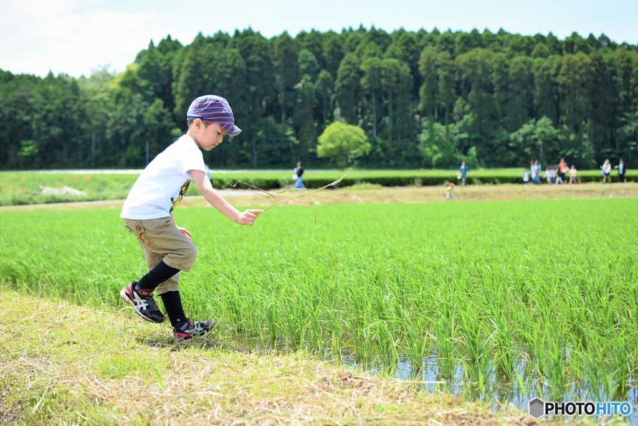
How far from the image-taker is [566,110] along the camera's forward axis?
6219cm

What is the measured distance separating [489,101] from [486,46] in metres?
16.2

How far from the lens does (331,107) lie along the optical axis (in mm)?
69312

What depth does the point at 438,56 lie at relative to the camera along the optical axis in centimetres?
6494

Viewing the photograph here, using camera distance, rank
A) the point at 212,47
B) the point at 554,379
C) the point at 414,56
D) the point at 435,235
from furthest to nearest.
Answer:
the point at 414,56 → the point at 212,47 → the point at 435,235 → the point at 554,379

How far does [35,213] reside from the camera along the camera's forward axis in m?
16.7

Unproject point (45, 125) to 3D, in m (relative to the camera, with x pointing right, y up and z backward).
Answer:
(-30.89, 9.87, -59.56)

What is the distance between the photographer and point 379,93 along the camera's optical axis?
67875mm

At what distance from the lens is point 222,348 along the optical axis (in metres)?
3.47

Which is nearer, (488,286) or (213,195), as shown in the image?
(213,195)

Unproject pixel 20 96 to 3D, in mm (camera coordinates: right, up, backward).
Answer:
(-34140, 13306, -60469)

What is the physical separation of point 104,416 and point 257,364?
2.97 ft

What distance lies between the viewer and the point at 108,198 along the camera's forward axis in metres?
25.1

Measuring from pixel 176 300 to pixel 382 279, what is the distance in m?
1.68

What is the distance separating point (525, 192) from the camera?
2383 cm

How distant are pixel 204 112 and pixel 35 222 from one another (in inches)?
422

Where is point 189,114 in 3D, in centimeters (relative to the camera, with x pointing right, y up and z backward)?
(-87, 66, -356)

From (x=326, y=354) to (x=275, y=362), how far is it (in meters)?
0.35

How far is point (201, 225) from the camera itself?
10641 mm

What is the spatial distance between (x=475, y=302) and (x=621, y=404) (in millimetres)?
1201

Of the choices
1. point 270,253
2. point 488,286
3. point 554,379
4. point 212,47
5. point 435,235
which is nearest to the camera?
point 554,379

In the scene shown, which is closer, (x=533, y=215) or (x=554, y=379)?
(x=554, y=379)

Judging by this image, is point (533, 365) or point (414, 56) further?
point (414, 56)
